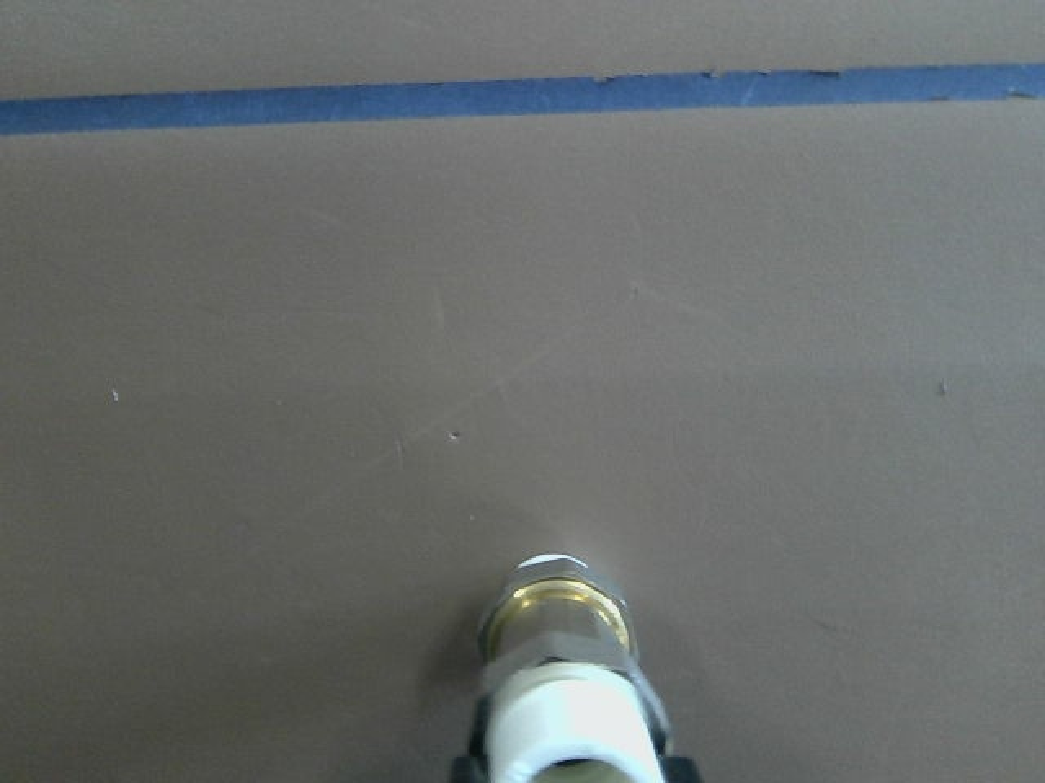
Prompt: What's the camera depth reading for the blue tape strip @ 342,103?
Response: 8.5 in

